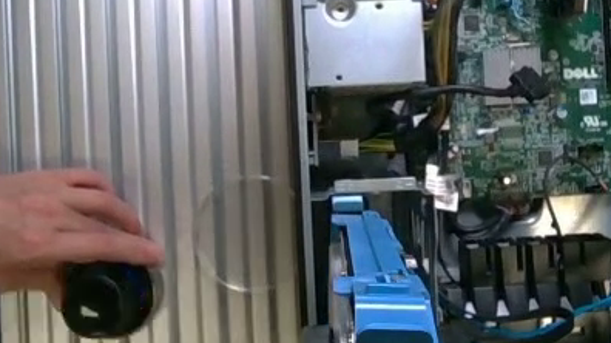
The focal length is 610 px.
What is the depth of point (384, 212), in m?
0.34
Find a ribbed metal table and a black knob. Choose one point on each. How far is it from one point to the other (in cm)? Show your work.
Ribbed metal table: at (153, 17), depth ≈ 49.2 cm
Black knob: at (107, 298), depth ≈ 43.8 cm
Difference across the image ≈ 21.3 cm
Depth difference = 49.2 - 43.8 = 5.4 cm
Distance = sqrt(difference across the image^2 + depth difference^2) = sqrt(21.3^2 + 5.4^2) = 22.0 cm
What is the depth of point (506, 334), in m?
0.36
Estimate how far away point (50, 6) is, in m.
0.49
